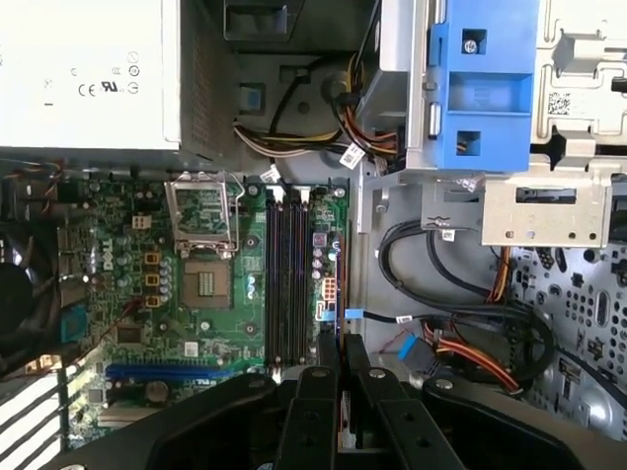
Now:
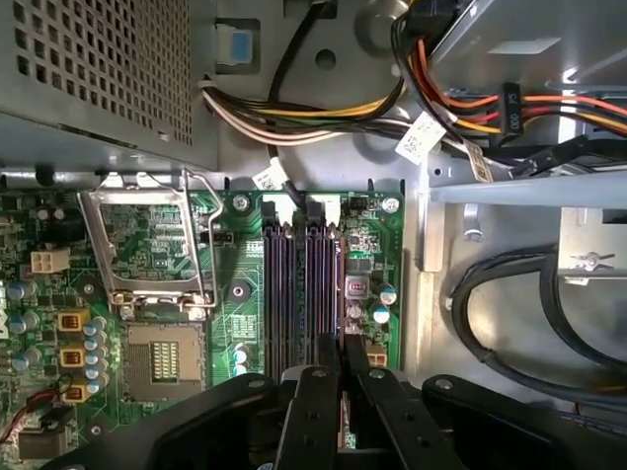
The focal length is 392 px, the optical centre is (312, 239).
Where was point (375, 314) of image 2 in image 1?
[329, 255]
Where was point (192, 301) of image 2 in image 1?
[223, 247]
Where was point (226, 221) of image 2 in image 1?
[244, 201]
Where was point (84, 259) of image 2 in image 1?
[159, 222]
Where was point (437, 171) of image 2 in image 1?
[368, 173]
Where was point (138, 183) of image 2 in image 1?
[199, 177]
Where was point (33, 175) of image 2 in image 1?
[128, 172]
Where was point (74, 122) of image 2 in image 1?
[201, 153]
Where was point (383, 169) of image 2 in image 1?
[337, 171]
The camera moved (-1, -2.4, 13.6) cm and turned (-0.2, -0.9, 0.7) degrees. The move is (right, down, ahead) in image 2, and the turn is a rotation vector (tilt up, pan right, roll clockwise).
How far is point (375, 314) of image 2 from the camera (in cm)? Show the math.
Same point in image 1: (329, 255)
Lens distortion: small
With the camera's turn undone = (329, 255) rotated by (0.2, 0.9, -0.7) degrees = (335, 253)
Disparity in y = 253 - 314 = -61 px
Pixels from centre = 253 - 239 = 14 px
Depth = (focal length · move down - pixels from centre · move ahead) / disparity = (392 · (-2.4) - 14 · 13.6) / (-61) = (-940.8 - 190.4) / (-61) = -1131.2 / (-61) = 18.5 cm
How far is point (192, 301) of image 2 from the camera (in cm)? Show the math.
Same point in image 1: (223, 247)
Lens distortion: small
With the camera's turn undone = (223, 247) rotated by (0.2, 0.9, -0.7) degrees = (230, 247)
Disparity in y = 247 - 301 = -54 px
Pixels from centre = 247 - 239 = 8 px
Depth = (focal length · move down - pixels from centre · move ahead) / disparity = (392 · (-2.4) - 8 · 13.6) / (-54) = (-940.8 - 108.8) / (-54) = -1049.6 / (-54) = 19.4 cm
